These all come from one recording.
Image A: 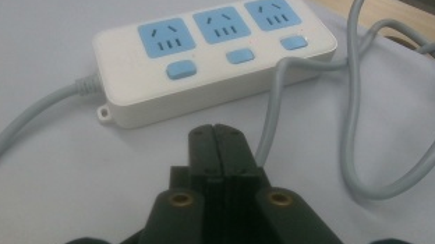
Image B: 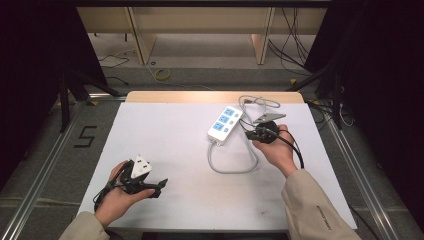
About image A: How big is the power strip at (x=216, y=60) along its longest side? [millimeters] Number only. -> 166
